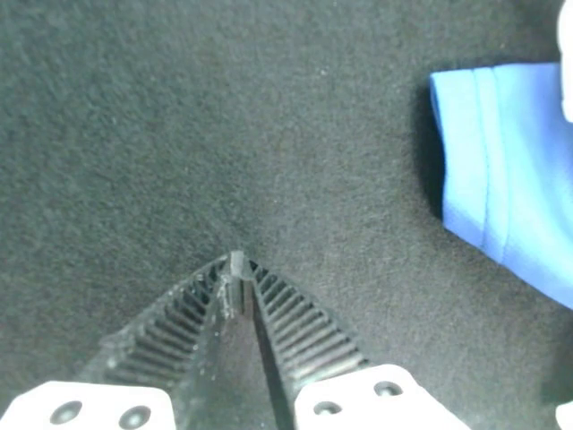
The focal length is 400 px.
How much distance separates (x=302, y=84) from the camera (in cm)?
15.8

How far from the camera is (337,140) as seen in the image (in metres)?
0.16

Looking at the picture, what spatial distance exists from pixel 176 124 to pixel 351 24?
0.08 metres

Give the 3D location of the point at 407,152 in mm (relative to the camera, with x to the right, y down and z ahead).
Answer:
(50, -26, 165)

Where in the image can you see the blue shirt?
[506,170]

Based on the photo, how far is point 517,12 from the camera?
0.544 ft

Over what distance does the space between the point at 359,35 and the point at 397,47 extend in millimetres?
16

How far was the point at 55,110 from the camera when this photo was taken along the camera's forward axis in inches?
6.06

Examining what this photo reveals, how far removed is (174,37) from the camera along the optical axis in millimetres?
154

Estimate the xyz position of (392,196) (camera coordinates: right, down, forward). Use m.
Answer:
(0.044, -0.008, 0.166)

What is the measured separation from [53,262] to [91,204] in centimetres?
2.7

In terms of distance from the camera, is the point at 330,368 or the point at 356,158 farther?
the point at 356,158

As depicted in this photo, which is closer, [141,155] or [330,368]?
[330,368]

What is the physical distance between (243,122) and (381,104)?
0.06 meters

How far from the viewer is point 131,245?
156 millimetres

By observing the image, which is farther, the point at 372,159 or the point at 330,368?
the point at 372,159

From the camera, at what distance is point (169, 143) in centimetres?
15.5

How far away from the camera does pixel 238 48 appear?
0.15m
